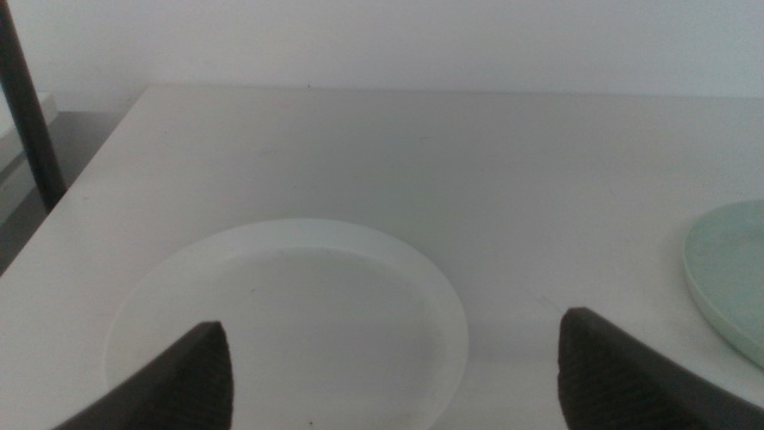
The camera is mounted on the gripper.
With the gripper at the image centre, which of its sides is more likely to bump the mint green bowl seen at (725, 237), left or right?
right

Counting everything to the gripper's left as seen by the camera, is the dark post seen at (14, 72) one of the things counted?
yes

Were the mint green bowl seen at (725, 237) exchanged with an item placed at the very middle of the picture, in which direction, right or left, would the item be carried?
right

